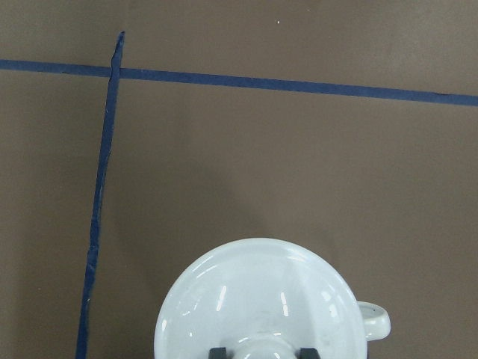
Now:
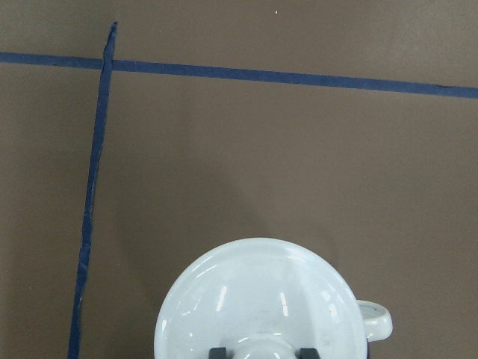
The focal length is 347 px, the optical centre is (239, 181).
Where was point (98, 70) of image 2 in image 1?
[107, 78]
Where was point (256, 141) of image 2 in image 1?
[259, 147]
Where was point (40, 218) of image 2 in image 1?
[49, 220]
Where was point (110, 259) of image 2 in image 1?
[117, 261]
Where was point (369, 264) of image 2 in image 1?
[368, 266]
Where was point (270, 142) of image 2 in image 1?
[273, 148]
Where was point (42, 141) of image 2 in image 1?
[52, 146]
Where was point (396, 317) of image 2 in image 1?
[395, 318]
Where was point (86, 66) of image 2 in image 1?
[94, 74]
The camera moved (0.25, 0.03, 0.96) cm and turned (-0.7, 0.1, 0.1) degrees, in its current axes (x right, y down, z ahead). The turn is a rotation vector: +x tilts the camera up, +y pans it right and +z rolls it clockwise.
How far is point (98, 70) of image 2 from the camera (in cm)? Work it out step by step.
In image 1: (107, 78)
Lens distortion: small
With the camera's turn undone = (107, 78) rotated by (0.7, -0.1, -0.1) degrees = (106, 74)
Disparity in x = 106 - 98 = 8 px, too small to triangulate
Depth by eye ~ 31.3 cm
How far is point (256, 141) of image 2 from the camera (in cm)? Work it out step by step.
In image 1: (259, 147)
Lens distortion: small
With the camera's turn undone = (259, 147) rotated by (0.7, -0.1, -0.1) degrees = (258, 143)
Disparity in x = 258 - 256 = 2 px, too small to triangulate
Depth by eye ~ 30.6 cm
